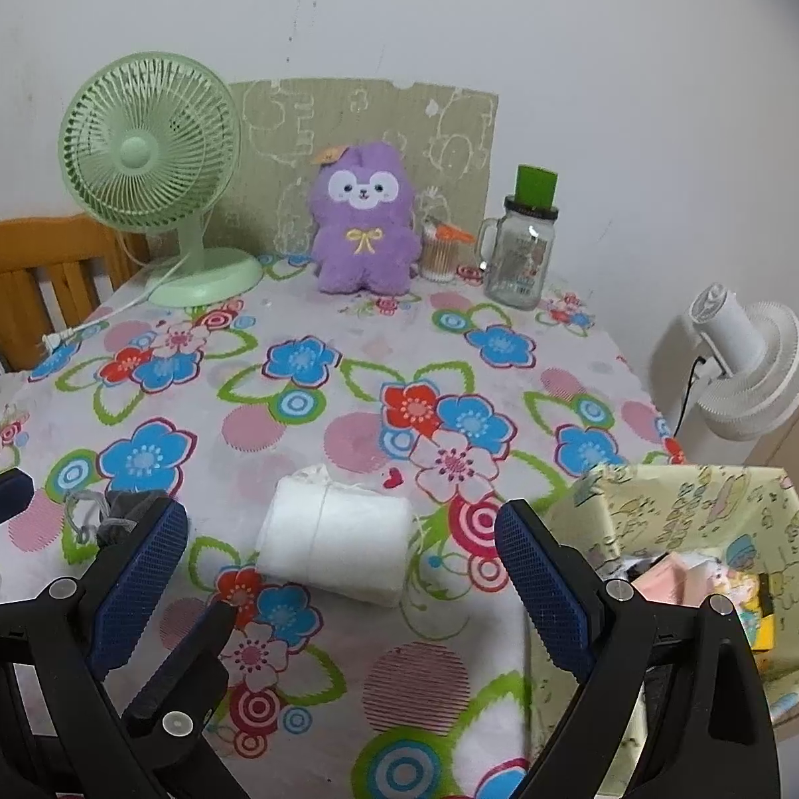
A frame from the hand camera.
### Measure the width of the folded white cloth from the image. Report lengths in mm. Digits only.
87

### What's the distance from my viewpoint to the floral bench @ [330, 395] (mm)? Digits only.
360

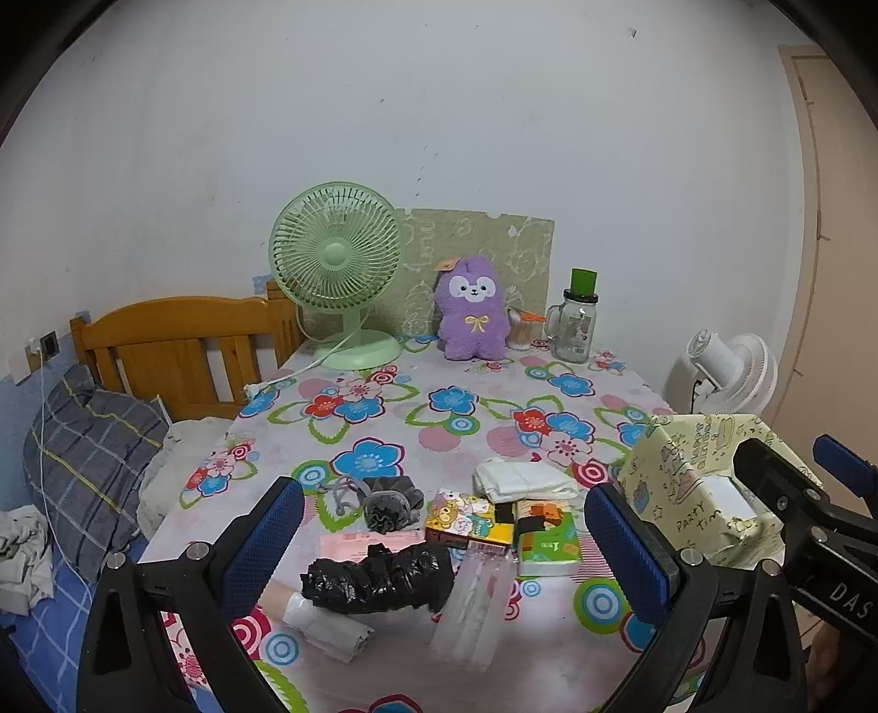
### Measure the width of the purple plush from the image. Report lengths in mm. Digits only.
129

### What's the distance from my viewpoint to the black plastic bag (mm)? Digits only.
211

